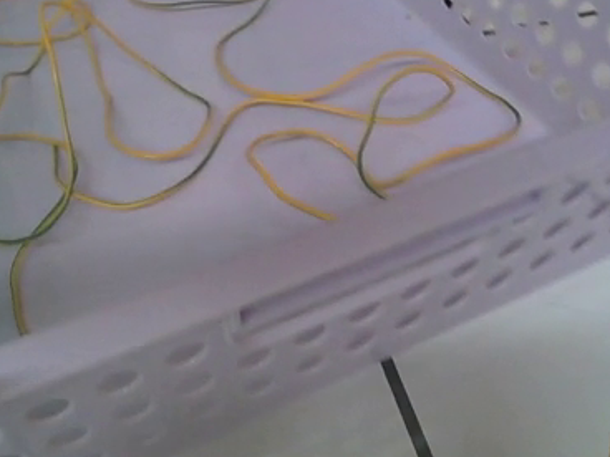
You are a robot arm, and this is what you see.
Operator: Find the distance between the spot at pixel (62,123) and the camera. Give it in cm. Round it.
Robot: 27 cm.
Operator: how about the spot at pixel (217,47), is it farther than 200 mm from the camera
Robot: Yep.
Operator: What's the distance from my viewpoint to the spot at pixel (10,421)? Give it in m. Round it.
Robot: 0.13 m.
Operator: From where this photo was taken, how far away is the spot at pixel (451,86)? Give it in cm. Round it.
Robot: 28 cm.
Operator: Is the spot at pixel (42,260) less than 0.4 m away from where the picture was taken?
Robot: Yep.
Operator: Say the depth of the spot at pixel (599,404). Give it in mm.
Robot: 188 mm.
